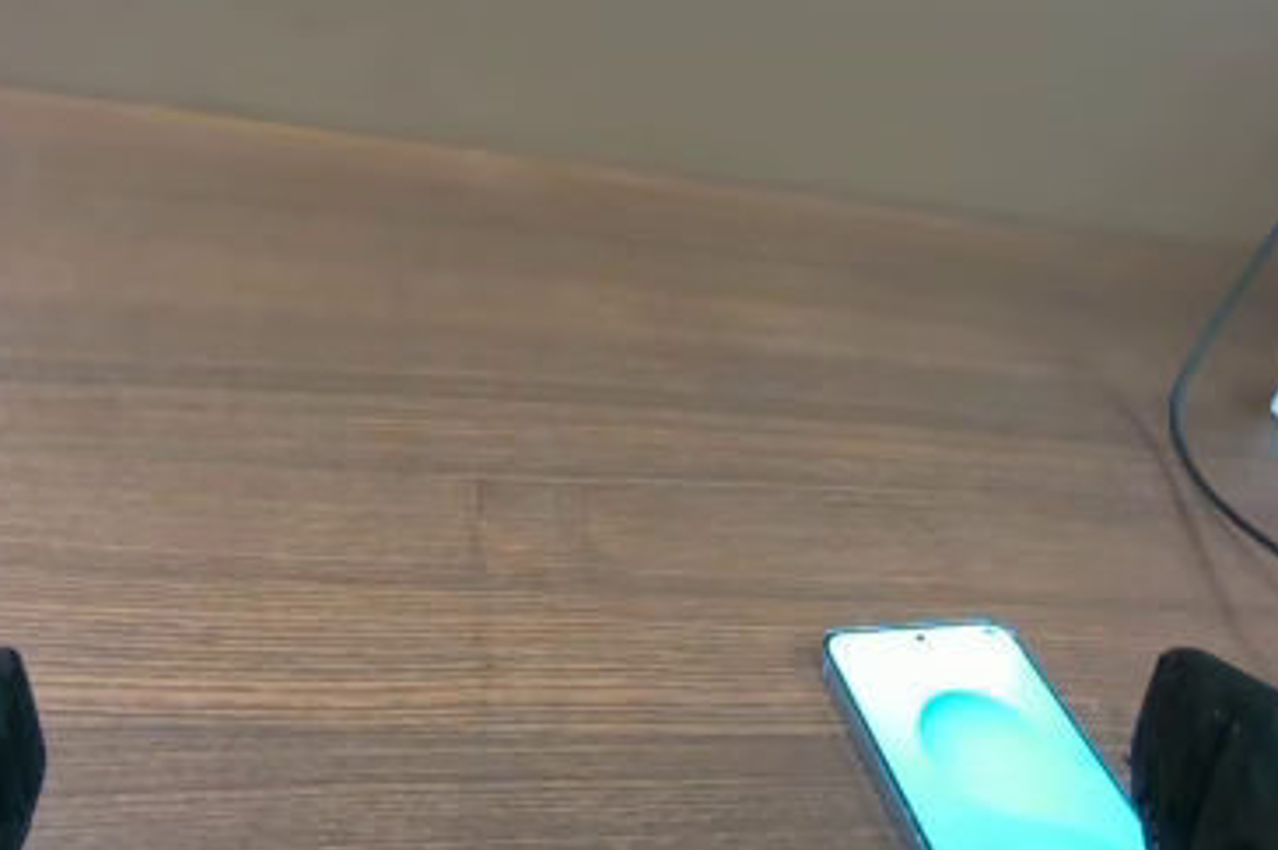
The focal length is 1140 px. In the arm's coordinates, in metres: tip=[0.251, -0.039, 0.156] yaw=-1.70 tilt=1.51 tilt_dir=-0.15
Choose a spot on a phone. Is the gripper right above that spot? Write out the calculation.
Phone: at (1013, 813)
Spot straight below the gripper: below the picture
Error right in the picture ~ 0.151 m
Error up in the picture ~ 0.128 m
Picture right, in the arm's axes = (cos(yaw), sin(yaw)) = (cos(-1.70), sin(-1.70)) = (-0.129, -0.992)
Picture up, in the arm's axes = (-sin(yaw), cos(yaw)) = (0.992, -0.129)
Move = error right * picture right + error up * picture up = 0.151 * (-0.129, -0.992) + 0.128 * (0.992, -0.129) = (0.107, -0.166) m
Goal = tip + move = (0.251, -0.039) + (0.107, -0.166) = (0.358, -0.205) m
Distance to move = sqrt(0.107**2 + (-0.166)**2) = 0.197 m
Lined up (within 0.02 m)? 0.197 >= 0.02, so no
